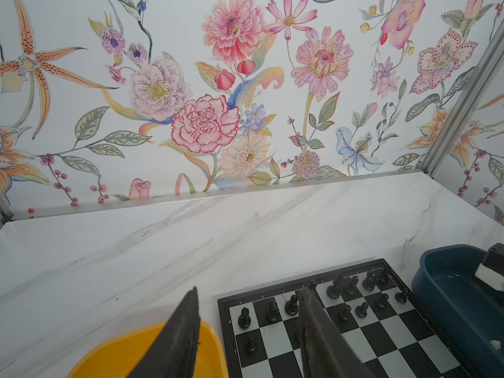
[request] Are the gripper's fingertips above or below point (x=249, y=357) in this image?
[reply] Above.
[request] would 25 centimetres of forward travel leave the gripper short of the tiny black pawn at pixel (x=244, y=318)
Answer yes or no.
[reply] No.
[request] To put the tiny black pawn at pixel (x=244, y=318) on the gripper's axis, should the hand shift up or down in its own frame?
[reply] Down.
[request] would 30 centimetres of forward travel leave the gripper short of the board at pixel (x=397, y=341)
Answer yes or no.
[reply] No.
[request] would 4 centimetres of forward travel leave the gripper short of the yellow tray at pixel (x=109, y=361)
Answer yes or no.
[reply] Yes.
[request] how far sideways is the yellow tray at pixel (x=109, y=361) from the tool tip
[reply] Left 6.2 inches.
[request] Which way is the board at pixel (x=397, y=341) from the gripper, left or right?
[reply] Right.
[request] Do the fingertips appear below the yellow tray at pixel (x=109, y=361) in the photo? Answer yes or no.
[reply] No.
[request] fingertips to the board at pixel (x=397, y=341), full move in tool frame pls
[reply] Right 8.3 inches, then down 9.8 inches, then forward 4.8 inches.
